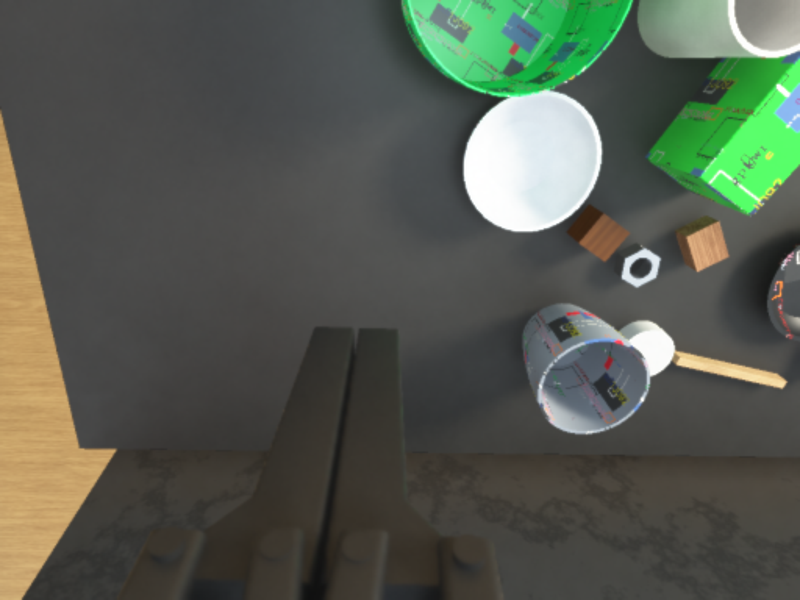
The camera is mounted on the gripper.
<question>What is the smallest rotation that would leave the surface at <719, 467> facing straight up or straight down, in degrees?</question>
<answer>90°</answer>
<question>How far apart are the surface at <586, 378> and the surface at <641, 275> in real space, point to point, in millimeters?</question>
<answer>109 millimetres</answer>
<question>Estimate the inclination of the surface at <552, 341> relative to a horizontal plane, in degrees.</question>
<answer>86°</answer>
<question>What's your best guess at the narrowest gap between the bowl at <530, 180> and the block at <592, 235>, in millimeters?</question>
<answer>26 millimetres</answer>
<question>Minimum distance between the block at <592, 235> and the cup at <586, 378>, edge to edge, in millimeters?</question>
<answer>48 millimetres</answer>
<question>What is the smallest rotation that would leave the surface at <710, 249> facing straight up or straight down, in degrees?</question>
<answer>0°</answer>
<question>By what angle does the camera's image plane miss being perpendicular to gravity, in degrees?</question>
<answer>25°</answer>
